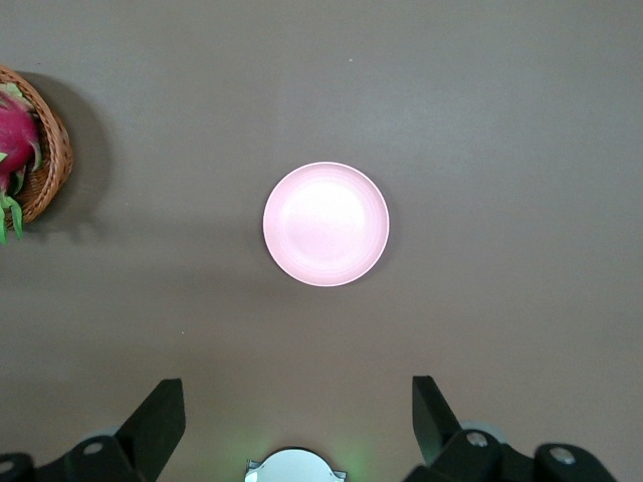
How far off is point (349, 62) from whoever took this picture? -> 58.2cm
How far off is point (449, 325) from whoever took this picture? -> 65.0cm
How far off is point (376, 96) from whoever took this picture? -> 58.9cm
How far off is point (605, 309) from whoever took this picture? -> 63.7cm
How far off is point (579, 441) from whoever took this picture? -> 68.3cm
